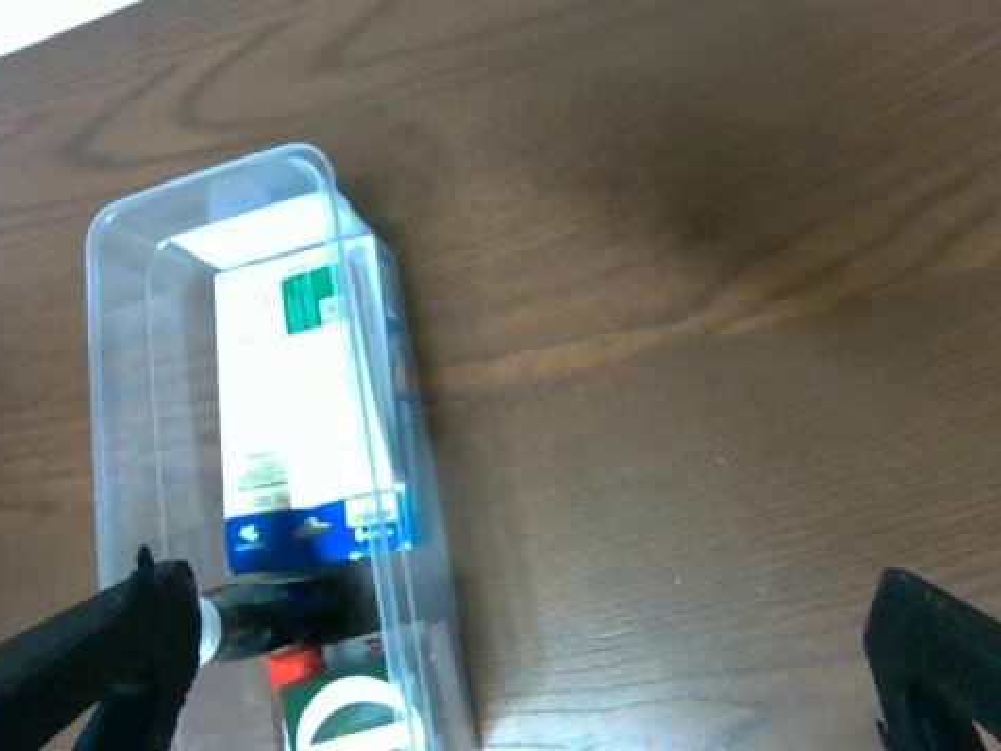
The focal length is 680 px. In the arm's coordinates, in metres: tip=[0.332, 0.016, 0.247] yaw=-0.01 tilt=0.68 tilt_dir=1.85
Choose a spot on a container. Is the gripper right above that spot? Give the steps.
Container: at (155, 268)
Spot straight below the gripper: (647, 551)
Gap right in the image ≈ -0.248 m
Gap up in the image ≈ 0.143 m
Image right, in the arm's axes = (cos(yaw), sin(yaw)) = (cos(-0.01), sin(-0.01)) = (1.000, -0.010)
Image up, in the arm's axes = (-sin(yaw), cos(yaw)) = (0.010, 1.000)
Move = gap right × image right + gap up × image up = -0.248 × (1.000, -0.010) + 0.143 × (0.010, 1.000) = (-0.247, 0.145) m
Target = tip + move = (0.332, 0.016) + (-0.247, 0.145) = (0.085, 0.161) m
Length of the move = √((-0.247)² + 0.145²) = 0.286 m
Lined up (within 0.02 m)? 0.286 ≥ 0.02, so no
